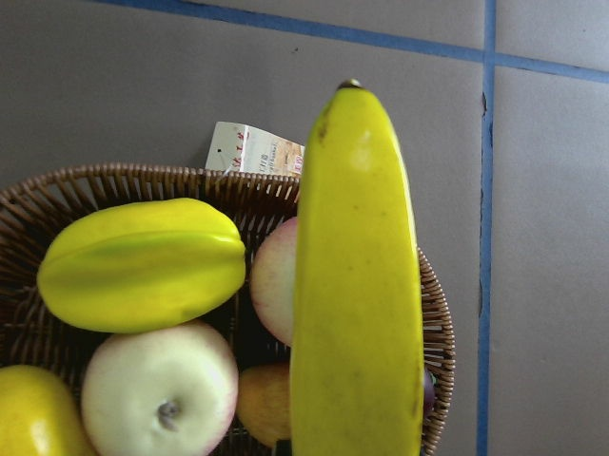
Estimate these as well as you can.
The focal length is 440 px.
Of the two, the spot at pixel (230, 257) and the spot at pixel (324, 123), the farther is the spot at pixel (230, 257).
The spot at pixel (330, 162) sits 133 mm from the camera.
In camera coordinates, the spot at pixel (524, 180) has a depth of 359 mm.
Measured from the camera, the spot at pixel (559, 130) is 368 mm away.
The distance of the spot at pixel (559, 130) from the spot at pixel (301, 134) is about 224 mm.
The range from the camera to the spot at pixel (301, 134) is 310 mm.
